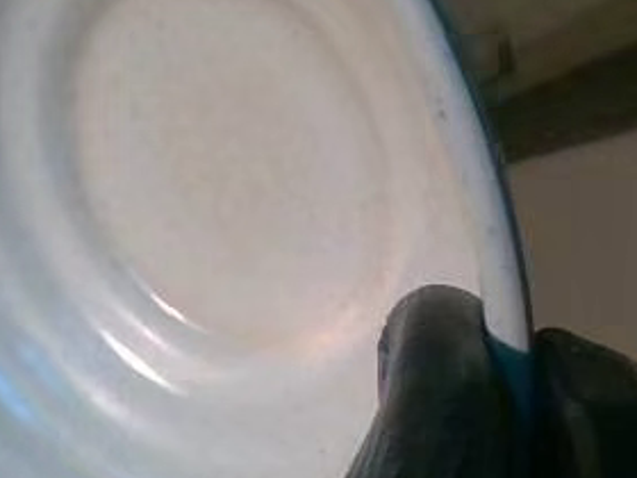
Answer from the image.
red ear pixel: Not in view.
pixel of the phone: Phone not visible.
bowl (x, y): (x=108, y=196)
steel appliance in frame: Nope.
